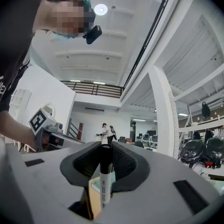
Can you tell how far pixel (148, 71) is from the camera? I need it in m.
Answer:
about 1.201 meters
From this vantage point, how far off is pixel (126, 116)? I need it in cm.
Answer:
about 465.6 centimeters
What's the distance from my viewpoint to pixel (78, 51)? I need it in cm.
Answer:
about 355.2 centimeters
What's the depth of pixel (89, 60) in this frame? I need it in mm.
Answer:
about 4406 millimeters
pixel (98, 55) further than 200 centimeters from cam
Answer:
yes
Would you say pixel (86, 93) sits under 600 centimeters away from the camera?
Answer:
yes
